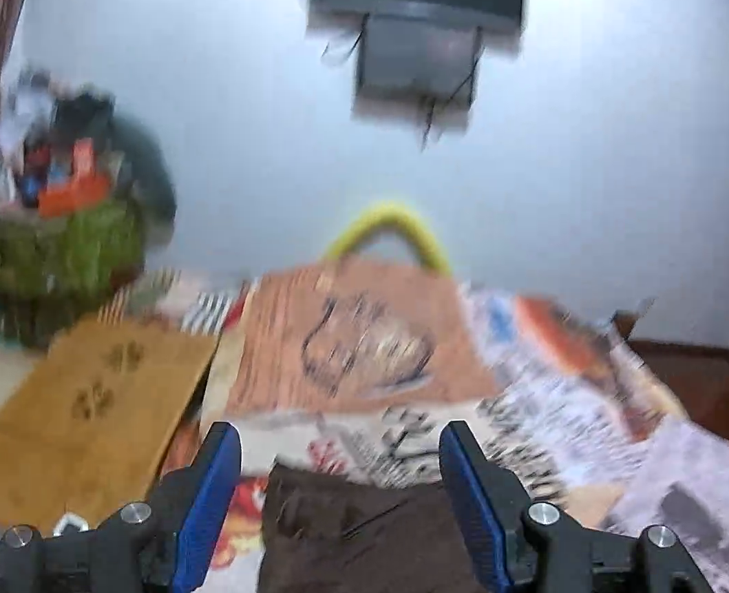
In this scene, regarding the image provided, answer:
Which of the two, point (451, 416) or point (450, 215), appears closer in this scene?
point (451, 416)

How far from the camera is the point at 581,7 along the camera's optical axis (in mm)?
1156

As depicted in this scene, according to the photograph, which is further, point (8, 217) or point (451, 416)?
point (8, 217)

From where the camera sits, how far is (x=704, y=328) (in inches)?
69.09

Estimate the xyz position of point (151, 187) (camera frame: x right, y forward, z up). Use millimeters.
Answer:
(-777, 1392, 415)

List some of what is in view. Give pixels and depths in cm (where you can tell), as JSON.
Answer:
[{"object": "dark brown garment", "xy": [374, 561], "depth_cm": 30.9}, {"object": "yellow hoop", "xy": [387, 231]}, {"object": "wooden lap table", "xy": [85, 410], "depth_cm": 53.9}, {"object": "printed bedspread", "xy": [579, 452], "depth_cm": 44.9}, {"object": "cluttered green bag", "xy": [62, 252], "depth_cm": 112.8}]

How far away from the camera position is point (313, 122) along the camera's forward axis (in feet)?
4.63

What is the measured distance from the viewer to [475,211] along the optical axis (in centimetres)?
154.5

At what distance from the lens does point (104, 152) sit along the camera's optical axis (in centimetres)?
120.3

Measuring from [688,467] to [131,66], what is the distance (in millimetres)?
1943

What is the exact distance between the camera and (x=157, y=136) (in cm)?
141.0

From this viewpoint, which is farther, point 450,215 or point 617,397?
point 450,215

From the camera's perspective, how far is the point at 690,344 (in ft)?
5.91

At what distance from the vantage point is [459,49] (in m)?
1.21

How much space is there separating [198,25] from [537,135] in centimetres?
130.4

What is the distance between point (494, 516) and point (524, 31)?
1.62m

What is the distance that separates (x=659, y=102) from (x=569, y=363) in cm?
136.9

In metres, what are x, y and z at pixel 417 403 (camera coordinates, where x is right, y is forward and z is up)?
(0.079, 0.607, -0.157)
